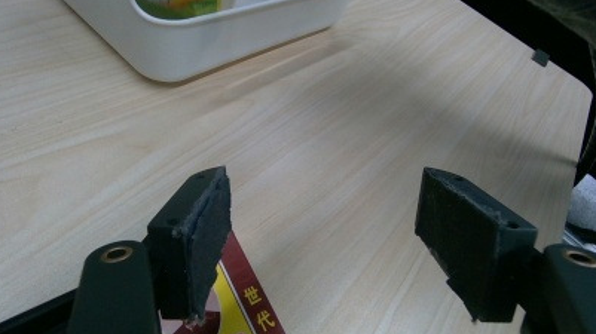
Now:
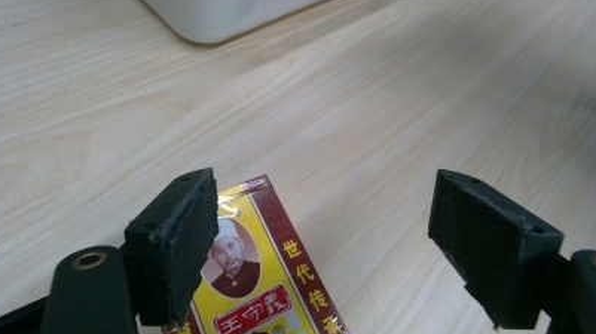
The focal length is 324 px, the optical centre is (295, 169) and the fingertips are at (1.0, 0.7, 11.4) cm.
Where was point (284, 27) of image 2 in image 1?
[246, 69]
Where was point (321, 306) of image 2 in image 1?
out of view
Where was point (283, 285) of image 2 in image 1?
out of view
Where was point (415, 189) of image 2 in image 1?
[370, 227]
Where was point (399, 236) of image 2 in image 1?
[356, 274]
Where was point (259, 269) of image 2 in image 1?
[219, 318]
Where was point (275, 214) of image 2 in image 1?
[236, 260]
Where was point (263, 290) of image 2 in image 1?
out of view
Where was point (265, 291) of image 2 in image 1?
out of view
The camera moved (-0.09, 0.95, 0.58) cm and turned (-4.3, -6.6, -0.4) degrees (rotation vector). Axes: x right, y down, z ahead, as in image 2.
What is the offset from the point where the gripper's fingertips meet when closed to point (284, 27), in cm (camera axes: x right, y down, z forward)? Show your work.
Same point in image 1: (246, 69)
Lens distortion: small
With the camera's turn undone = (246, 69) rotated by (4.3, 6.6, 0.4) degrees = (284, 43)
Parallax in y = 43 - 27 = 16 px
Pixels from centre = 43 - 169 = -126 px
Depth = (focal length * move down - pixels from centre * move ahead) / parallax = (324 * 0.95 - (-126) * 0.58) / 16 = (307.8 - (-73.08)) / 16 = 380.88 / 16 = 23.8 cm
Right of the camera = (x - centre x) * depth / focal length = (284 - 295) * 23.8 / 324 = -0.8 cm
Down from the camera = (y - centre y) * depth / focal length = (27 - 169) * 23.8 / 324 = -10.4 cm
From the fingertips = (right, down, depth) - fingertips = (-0.8, -10.4, 23.8) - (1.0, 0.7, 11.4) = (-1.8, -11.1, 12.4) cm
Would the fingertips close on that exact spot? no
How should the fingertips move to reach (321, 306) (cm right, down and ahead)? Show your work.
Same point in image 1: out of view, so can't triangulate
Depth ~ 12.2 cm
Right of the camera = (x - centre x) * depth / focal length = (321 - 295) * 12.2 / 324 = 1.0 cm
Down from the camera = (y - centre y) * depth / focal length = (306 - 169) * 12.2 / 324 = 5.2 cm
From the fingertips = (right, down, depth) - fingertips = (1.0, 5.2, 12.2) - (1.0, 0.7, 11.4) = (0.0, 4.5, 0.8) cm
Would the fingertips close on that exact spot? no
